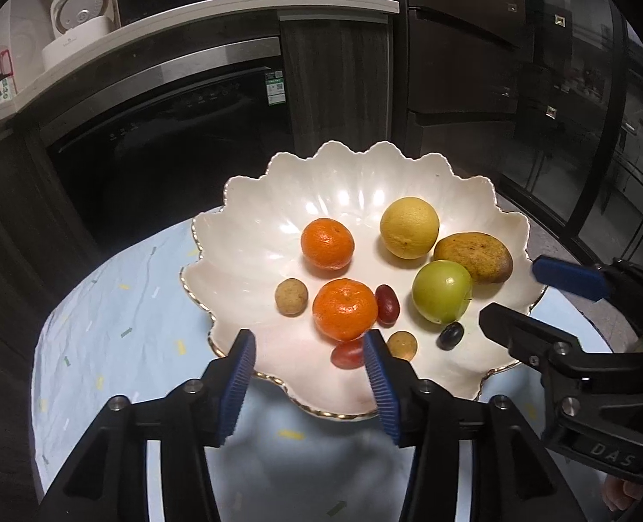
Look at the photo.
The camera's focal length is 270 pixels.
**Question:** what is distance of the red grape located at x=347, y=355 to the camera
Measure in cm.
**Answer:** 17

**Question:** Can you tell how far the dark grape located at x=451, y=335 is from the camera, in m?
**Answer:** 0.17

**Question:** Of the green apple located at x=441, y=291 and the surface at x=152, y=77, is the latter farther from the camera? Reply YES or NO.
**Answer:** YES

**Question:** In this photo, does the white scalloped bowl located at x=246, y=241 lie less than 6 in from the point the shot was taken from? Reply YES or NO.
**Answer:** NO

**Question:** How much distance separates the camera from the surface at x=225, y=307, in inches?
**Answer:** 7

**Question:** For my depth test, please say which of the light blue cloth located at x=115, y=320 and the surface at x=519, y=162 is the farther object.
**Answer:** surface at x=519, y=162

